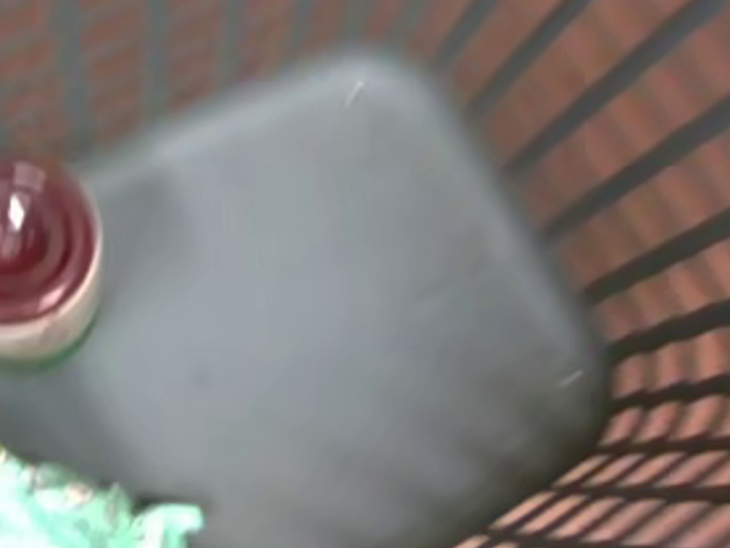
Q: How far is the point at [365, 325] to the point at [267, 241]? I need it in centimetres. Format: JSON
A: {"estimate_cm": 6.1}
Q: Compared with the point at [172, 1], is the point at [172, 154] closer to the camera? Format: JSON
A: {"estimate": false}
Q: Could you estimate how far the point at [301, 51] is from the camera? I need it in centimetres. Format: JSON
A: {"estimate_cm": 41.3}
Q: Is the camera closer to the point at [517, 533] than to the point at [567, 241]? Format: JSON
A: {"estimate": true}
